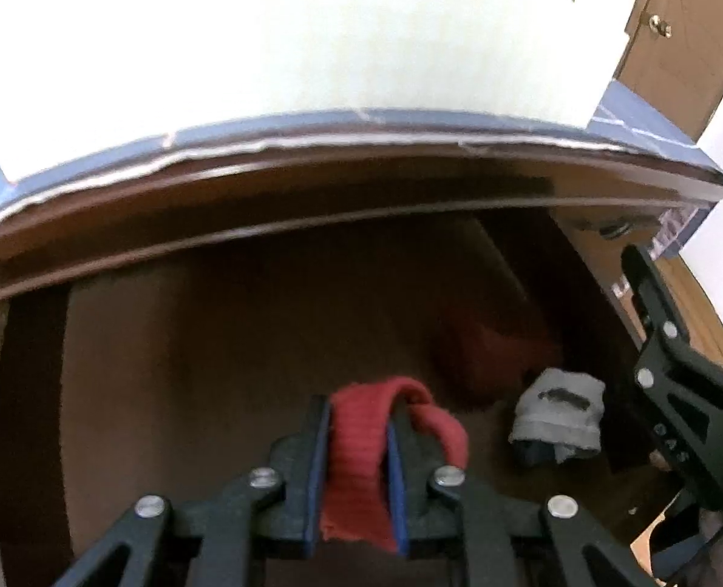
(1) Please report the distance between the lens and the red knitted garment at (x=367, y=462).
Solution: about 100 mm
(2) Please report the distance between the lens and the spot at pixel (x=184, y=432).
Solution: about 208 mm
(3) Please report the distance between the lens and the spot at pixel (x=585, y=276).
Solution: about 244 mm
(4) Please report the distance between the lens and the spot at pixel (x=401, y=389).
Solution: about 120 mm
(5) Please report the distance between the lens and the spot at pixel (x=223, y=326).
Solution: about 259 mm
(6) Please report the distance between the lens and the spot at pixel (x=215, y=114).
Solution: about 145 mm
